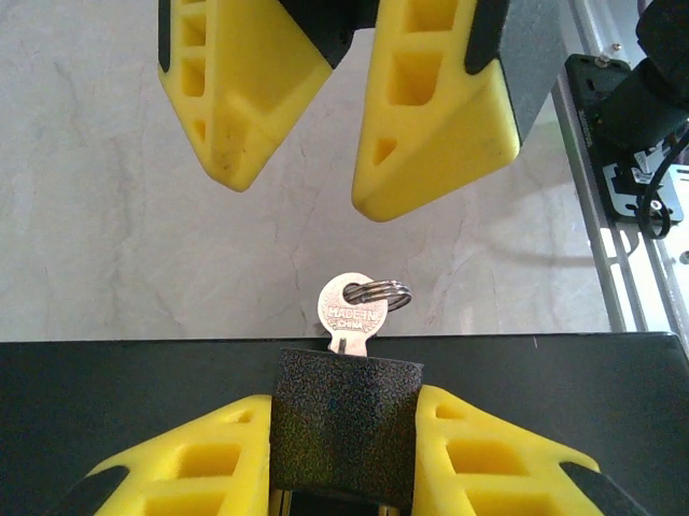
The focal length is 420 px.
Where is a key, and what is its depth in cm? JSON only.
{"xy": [350, 323], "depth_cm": 9.9}
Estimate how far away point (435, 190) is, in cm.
9.4
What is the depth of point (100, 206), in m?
0.306
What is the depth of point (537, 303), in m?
0.323
